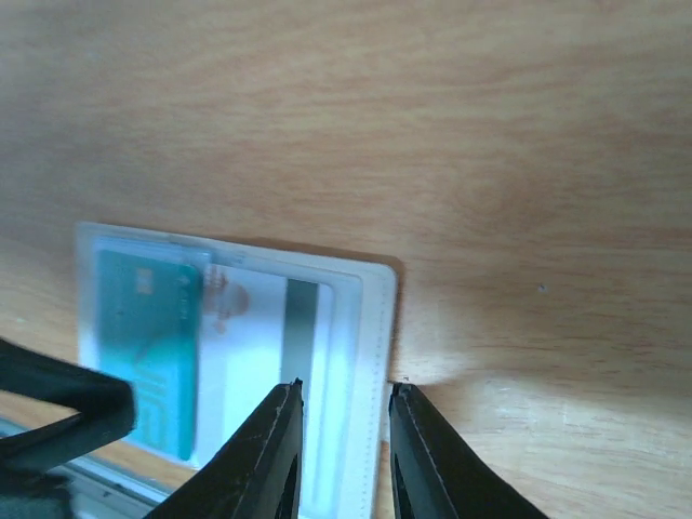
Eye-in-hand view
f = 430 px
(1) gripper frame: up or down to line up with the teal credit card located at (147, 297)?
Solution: You'd move down.
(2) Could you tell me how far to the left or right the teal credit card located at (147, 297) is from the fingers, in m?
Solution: Close to 0.08 m to the left.
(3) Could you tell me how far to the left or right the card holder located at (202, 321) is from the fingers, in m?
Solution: Close to 0.06 m to the left.
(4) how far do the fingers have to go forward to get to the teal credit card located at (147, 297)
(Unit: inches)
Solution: Looks like 3 in.
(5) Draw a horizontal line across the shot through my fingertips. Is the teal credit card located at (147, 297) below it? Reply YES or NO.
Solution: NO.
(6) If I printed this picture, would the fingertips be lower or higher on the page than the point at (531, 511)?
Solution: The fingertips are higher in the picture.
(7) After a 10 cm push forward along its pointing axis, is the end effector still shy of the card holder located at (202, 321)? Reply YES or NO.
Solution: NO.
